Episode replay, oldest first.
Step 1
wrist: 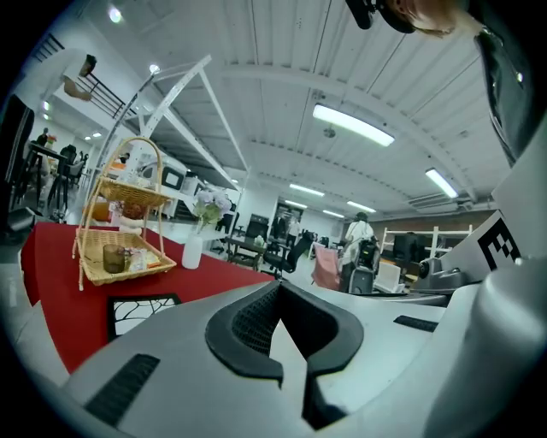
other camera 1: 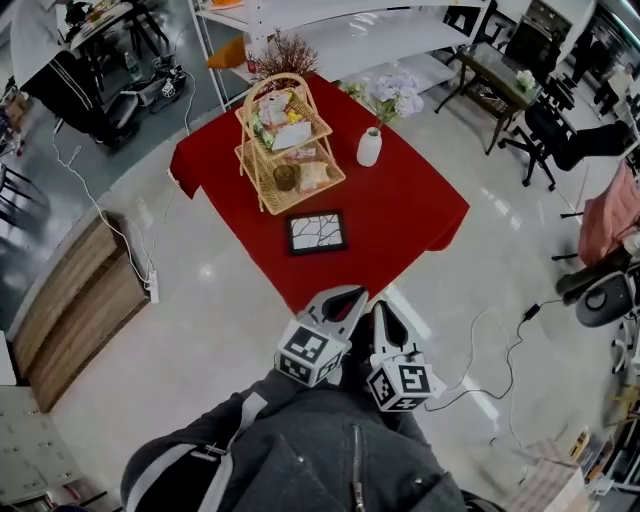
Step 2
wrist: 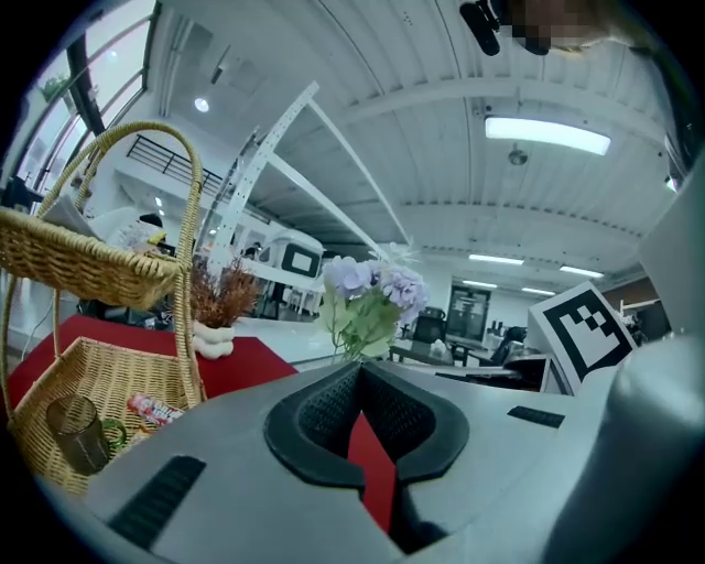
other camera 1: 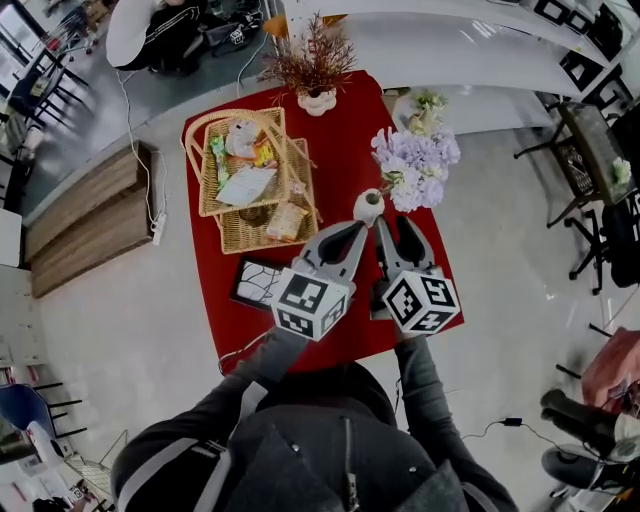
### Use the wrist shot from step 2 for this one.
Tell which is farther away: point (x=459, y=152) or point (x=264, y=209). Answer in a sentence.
Of the two, point (x=459, y=152) and point (x=264, y=209), the farther is point (x=459, y=152).

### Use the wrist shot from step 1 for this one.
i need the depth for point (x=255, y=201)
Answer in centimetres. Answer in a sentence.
Point (x=255, y=201) lies at roughly 469 cm from the camera.

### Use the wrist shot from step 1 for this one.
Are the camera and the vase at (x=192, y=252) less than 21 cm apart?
no

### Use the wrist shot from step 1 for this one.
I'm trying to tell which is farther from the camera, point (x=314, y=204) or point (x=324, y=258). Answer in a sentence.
Comparing point (x=314, y=204) with point (x=324, y=258), the object at greater depth is point (x=314, y=204).

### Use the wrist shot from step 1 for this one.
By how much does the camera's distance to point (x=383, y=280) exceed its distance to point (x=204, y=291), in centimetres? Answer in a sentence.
The camera's distance to point (x=383, y=280) is greater than its distance to point (x=204, y=291) by 162 cm.

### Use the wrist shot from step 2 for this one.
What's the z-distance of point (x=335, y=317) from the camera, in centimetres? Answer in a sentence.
As far as I can tell, point (x=335, y=317) is 19 cm from the camera.

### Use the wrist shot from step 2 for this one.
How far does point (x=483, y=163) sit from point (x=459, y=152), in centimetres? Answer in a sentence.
distance from point (x=459, y=152) to point (x=483, y=163) is roughly 33 cm

